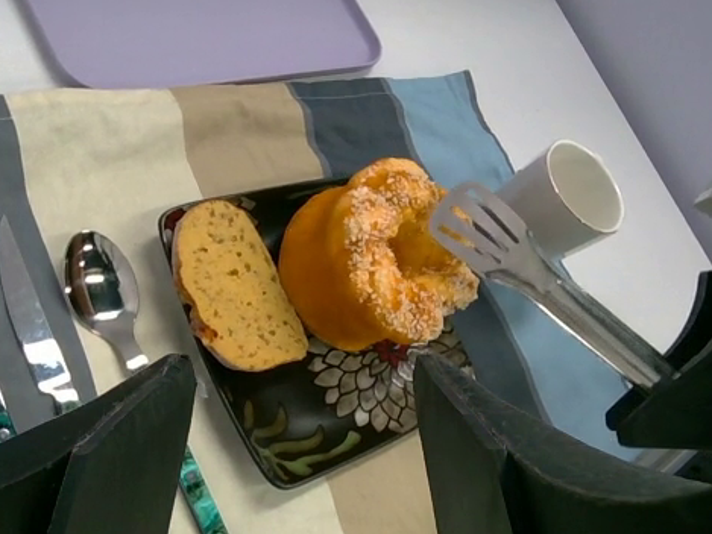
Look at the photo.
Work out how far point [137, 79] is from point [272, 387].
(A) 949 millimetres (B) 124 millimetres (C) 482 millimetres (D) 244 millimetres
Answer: (D)
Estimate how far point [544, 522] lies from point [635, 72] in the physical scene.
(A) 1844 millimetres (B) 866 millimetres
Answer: (B)
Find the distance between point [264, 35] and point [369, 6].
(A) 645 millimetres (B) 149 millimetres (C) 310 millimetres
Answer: (B)
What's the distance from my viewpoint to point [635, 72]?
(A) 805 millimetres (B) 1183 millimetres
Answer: (A)
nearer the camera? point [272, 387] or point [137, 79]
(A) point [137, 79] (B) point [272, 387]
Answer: (B)
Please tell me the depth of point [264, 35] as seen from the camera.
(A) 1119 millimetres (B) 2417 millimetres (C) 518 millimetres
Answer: (C)
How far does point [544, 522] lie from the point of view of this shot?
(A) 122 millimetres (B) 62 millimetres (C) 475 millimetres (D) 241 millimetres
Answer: (B)
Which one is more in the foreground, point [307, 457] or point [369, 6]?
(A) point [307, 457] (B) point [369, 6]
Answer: (A)
